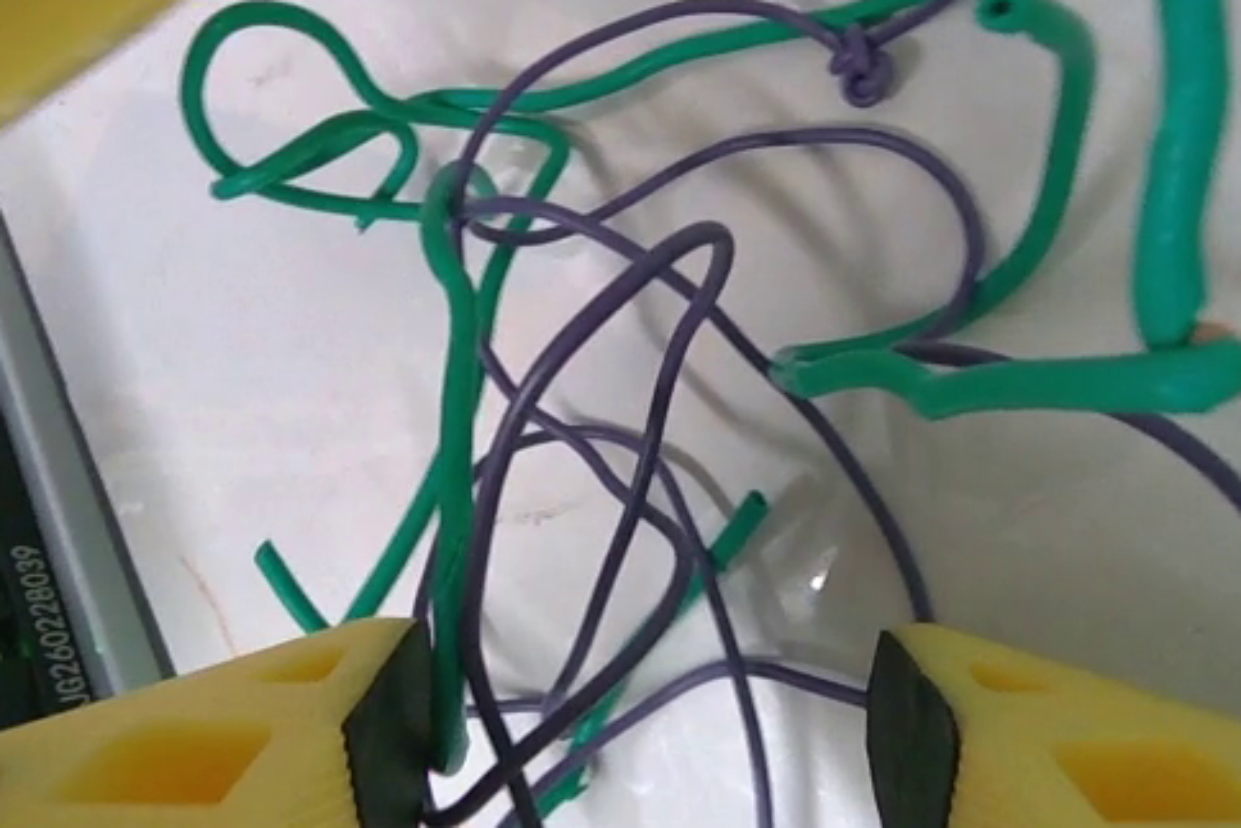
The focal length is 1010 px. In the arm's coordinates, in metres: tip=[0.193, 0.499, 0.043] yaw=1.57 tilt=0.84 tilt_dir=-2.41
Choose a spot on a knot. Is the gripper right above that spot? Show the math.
Knot: at (862, 67)
Spot straight below the gripper: (795, 626)
Offset right in the picture ≈ 0.011 m
Offset up in the picture ≈ 0.063 m
Picture right, in the arm's axes = (cos(yaw), sin(yaw)) = (cos(1.57), sin(1.57)) = (0.001, 1.000)
Picture up, in the arm's axes = (-sin(yaw), cos(yaw)) = (-1.000, 0.001)
Move = offset right · picture right + offset up · picture up = 0.011 · (0.001, 1.000) + 0.063 · (-1.000, 0.001) = (-0.063, 0.011) m
Target = tip + move = (0.193, 0.499) + (-0.063, 0.011) = (0.130, 0.510) m
Distance to move = √((-0.063)² + 0.011²) = 0.064 m
Lined up (within 0.02 m)? 0.064 ≥ 0.02, so no
